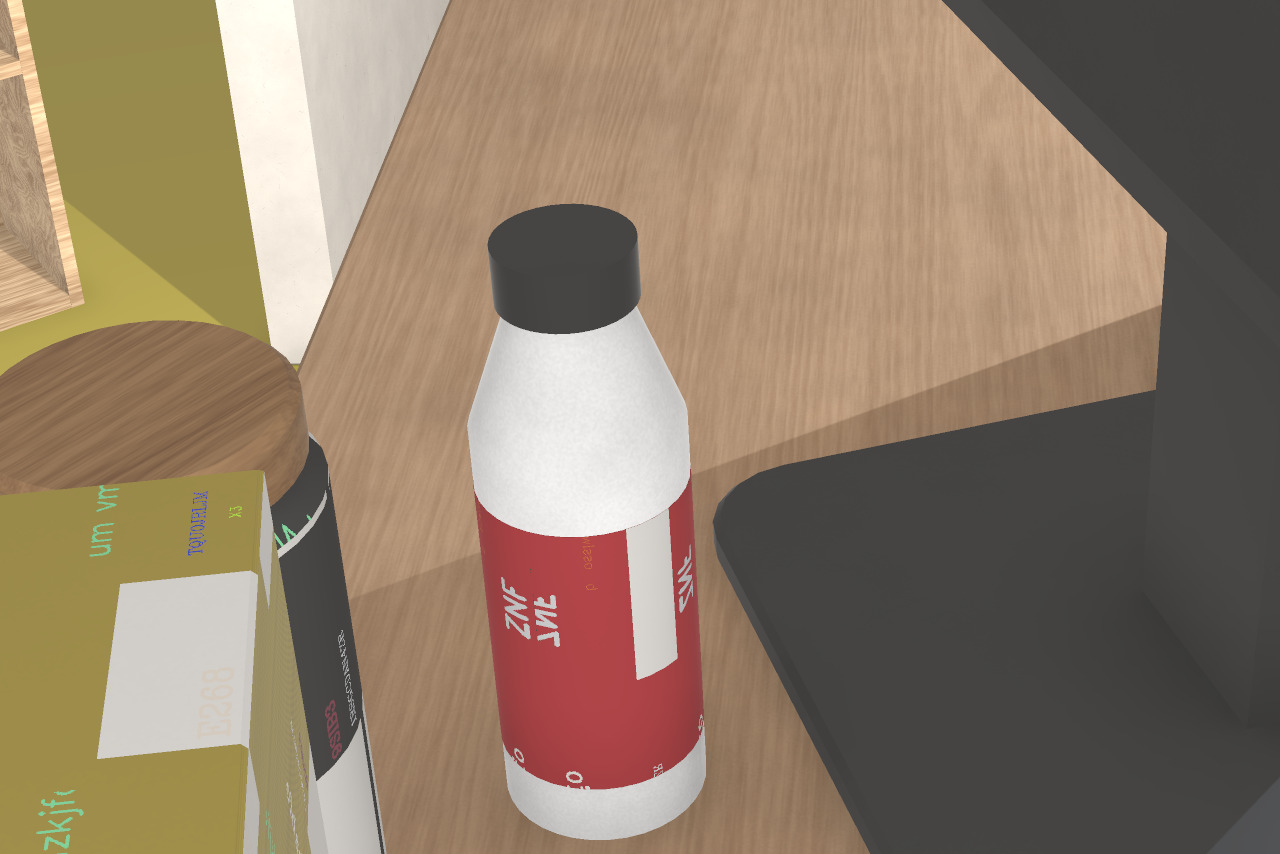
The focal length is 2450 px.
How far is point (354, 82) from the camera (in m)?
2.43
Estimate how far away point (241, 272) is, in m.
2.58
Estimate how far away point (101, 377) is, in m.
0.45
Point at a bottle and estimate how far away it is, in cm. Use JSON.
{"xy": [586, 533], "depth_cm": 50.0}
